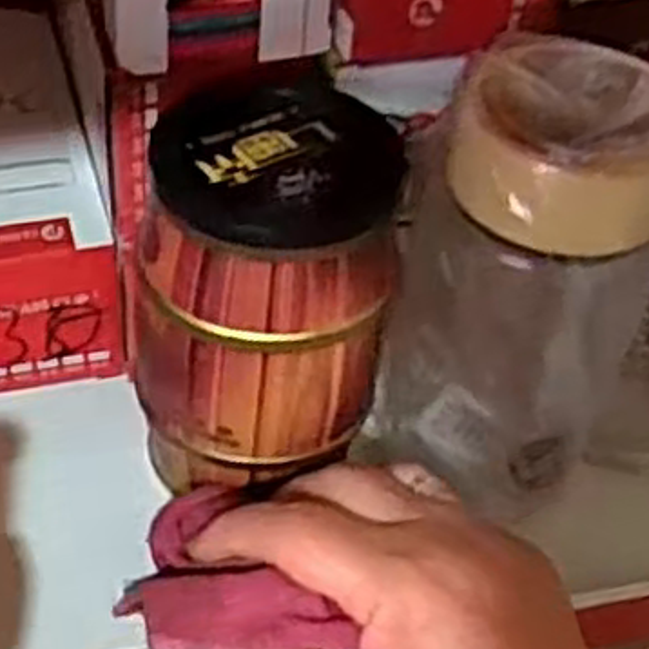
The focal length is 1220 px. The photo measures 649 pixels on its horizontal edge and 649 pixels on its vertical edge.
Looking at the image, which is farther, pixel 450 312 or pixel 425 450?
pixel 425 450

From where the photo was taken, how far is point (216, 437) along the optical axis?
15.39 inches

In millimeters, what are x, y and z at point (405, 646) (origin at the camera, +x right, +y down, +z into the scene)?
(22, 88, 333)

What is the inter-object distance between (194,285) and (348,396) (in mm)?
69

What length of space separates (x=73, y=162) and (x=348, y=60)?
12.0 cm

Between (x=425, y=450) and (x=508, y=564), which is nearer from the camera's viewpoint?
(x=508, y=564)

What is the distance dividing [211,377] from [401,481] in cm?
6.8

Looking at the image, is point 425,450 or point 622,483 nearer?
point 425,450

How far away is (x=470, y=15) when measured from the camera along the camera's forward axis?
0.393 metres

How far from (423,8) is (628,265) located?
0.100 meters

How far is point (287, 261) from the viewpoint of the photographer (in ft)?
1.139

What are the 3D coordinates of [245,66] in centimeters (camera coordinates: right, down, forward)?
(-2.5, -8.2, 39.0)

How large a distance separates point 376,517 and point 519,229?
92mm

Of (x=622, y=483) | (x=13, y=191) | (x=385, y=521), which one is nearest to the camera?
(x=385, y=521)

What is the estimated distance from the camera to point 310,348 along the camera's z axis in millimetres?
369

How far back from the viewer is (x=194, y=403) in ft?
1.262

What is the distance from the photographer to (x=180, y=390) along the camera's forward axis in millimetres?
386

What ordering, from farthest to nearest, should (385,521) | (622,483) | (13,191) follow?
(622,483) > (13,191) > (385,521)

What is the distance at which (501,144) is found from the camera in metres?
0.341

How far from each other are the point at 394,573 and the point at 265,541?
0.040 m

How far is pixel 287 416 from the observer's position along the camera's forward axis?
1.264ft

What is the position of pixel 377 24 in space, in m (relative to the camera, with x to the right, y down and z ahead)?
(0.016, -0.093, 0.388)

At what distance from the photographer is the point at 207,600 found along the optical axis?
0.350 metres
